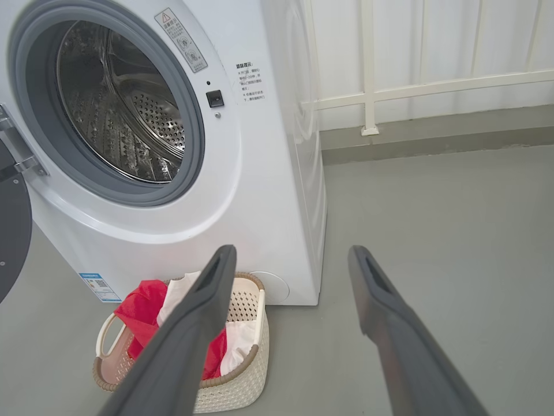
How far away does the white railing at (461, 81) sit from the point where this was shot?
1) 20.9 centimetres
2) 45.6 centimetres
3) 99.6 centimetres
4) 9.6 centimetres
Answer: 3) 99.6 centimetres
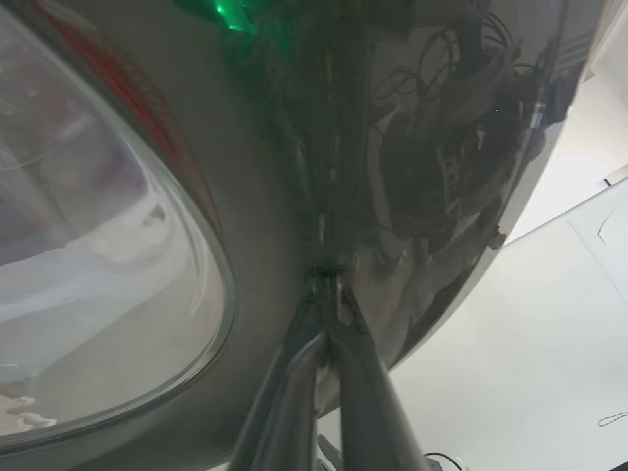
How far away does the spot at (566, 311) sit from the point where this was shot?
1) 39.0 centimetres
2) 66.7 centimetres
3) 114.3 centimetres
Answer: 3) 114.3 centimetres
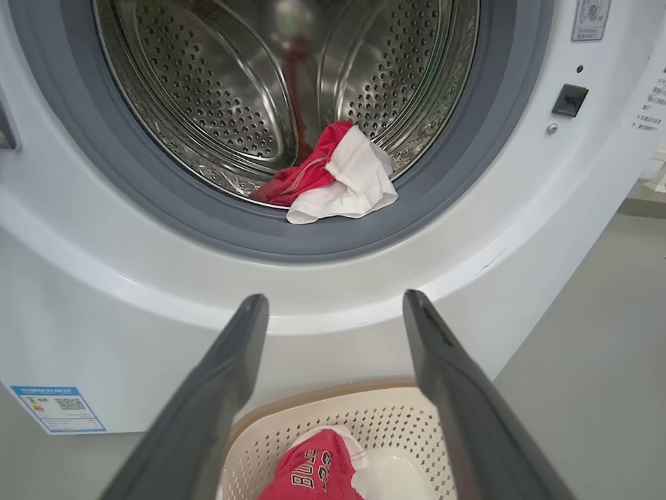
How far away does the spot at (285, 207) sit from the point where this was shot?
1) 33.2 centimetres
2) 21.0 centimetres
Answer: 1) 33.2 centimetres
